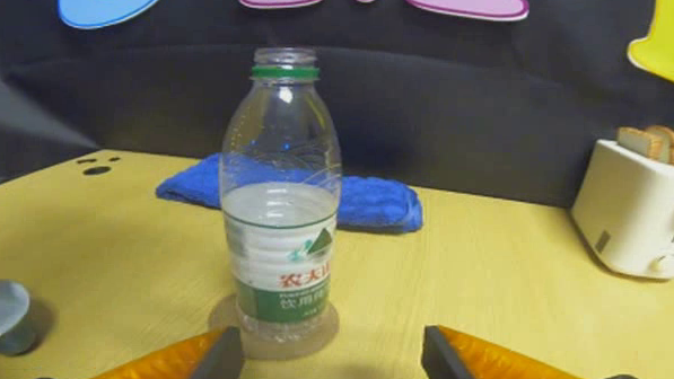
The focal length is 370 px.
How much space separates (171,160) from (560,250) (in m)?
0.606

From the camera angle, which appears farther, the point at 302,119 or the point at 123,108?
the point at 123,108

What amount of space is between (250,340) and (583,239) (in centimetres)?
42.7

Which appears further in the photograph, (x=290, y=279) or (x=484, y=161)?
(x=484, y=161)

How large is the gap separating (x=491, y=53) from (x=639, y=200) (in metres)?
0.265

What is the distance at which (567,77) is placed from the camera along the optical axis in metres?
0.404

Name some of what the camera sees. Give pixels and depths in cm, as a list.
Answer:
- coaster (302,349): 21.9 cm
- bottle (280,199): 17.1 cm

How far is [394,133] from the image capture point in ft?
1.664

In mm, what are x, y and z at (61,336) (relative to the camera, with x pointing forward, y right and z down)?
(192, -200, 114)

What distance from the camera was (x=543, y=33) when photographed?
0.384 meters

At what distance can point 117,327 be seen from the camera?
0.706 ft

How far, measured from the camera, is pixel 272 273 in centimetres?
18.8

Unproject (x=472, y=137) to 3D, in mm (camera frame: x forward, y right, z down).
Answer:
(483, 185, -86)

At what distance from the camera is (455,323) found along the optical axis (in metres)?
0.253

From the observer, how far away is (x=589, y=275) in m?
0.325

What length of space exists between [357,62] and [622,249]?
409 mm

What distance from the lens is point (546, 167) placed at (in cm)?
47.5
